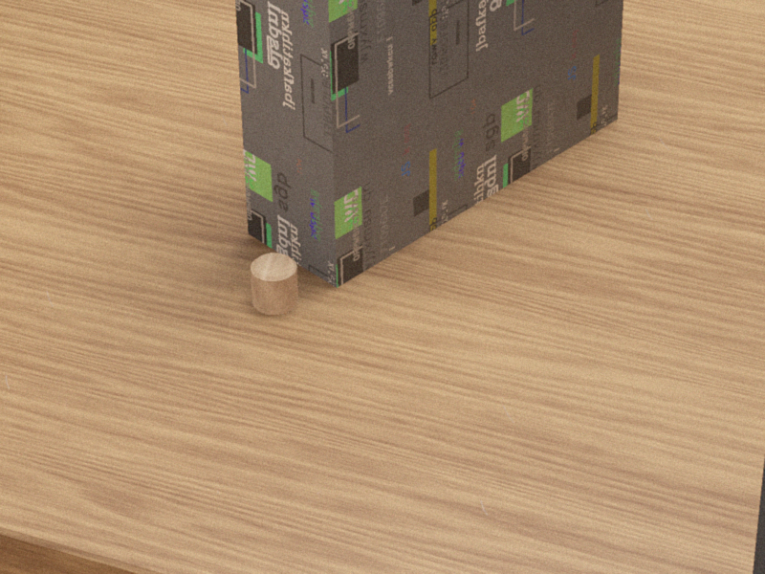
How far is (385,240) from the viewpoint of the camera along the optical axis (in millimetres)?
1170

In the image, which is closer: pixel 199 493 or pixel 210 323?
pixel 199 493

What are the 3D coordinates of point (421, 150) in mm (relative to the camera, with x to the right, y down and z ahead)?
(18, -62, 1159)

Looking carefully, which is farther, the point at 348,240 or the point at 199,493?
the point at 348,240

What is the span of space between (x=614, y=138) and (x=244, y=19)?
0.745 feet

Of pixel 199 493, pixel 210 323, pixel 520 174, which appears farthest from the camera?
pixel 520 174

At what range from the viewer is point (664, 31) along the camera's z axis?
4.378ft

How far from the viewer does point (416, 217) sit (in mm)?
1179

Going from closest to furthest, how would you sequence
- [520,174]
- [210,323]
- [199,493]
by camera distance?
[199,493] < [210,323] < [520,174]

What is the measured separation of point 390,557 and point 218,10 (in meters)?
0.436

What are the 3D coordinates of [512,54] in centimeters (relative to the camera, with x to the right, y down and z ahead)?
(6.0, -10.8, 117.8)

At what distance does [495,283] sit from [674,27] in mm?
245

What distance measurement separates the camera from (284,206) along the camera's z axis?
116.0cm

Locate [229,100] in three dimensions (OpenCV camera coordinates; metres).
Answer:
(-0.078, -0.094, 1.286)

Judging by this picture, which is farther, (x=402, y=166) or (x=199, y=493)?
(x=402, y=166)

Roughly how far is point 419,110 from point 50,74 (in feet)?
0.823

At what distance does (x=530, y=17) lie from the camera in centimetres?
117.6

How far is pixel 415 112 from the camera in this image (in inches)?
45.03

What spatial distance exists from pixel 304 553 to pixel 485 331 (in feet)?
0.534

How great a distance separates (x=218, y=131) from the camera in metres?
1.264

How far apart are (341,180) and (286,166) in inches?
1.26

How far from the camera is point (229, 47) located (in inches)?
52.25

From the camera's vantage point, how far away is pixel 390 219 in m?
1.165
